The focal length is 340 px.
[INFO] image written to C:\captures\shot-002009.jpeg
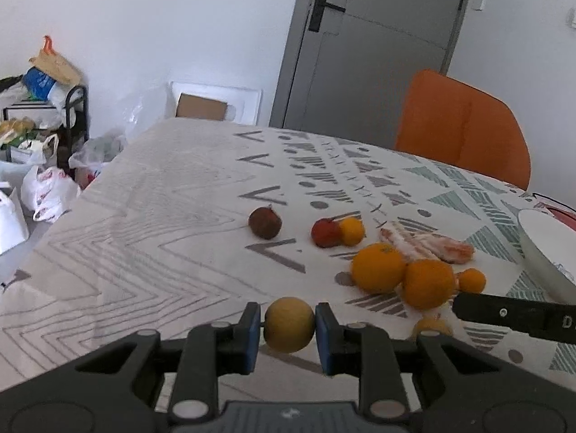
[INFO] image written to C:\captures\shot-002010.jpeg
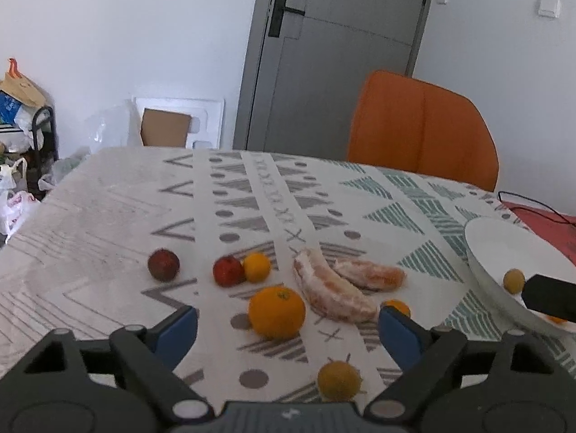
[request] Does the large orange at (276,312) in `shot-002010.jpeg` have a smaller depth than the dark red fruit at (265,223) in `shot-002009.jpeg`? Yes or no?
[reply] Yes.
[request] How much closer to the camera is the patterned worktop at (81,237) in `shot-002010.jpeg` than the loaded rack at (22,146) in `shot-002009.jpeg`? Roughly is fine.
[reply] 33 inches.
